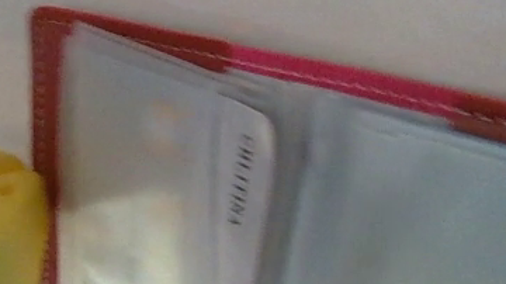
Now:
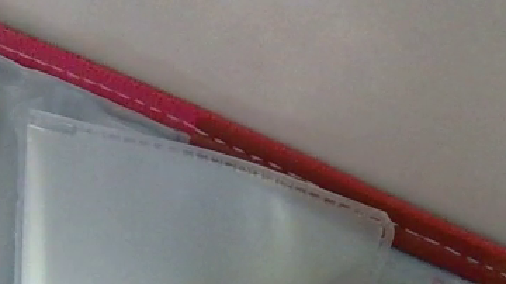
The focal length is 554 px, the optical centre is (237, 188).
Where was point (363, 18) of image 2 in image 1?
out of view
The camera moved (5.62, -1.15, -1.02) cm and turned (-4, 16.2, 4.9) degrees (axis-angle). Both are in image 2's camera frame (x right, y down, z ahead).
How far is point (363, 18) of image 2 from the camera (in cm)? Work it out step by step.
In image 1: out of view, so can't triangulate
Depth ~ 7.4 cm
